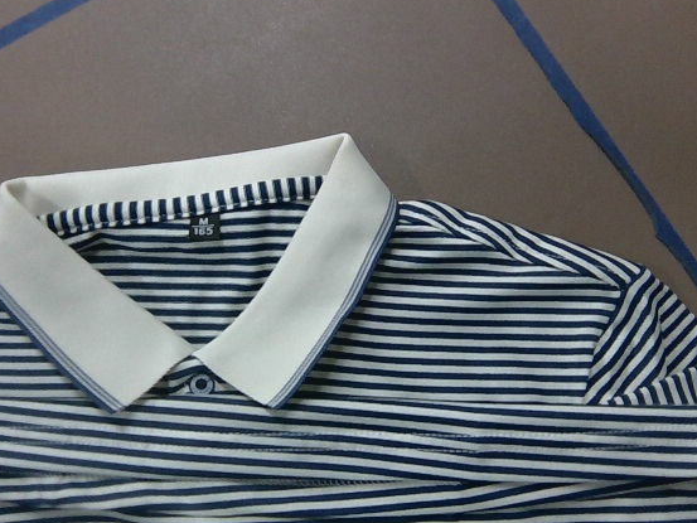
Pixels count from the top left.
- the spot at [552, 349] z distance from camera: 261 mm
- the spot at [237, 417] depth value: 251 mm
- measured distance the spot at [237, 417] to the spot at [208, 378]: 22 mm
- Euclidean the spot at [552, 349]–the spot at [348, 504]: 112 mm
- the spot at [443, 328] ↔ the spot at [488, 377] distance: 29 mm
- the spot at [514, 51] depth from viewpoint: 298 mm
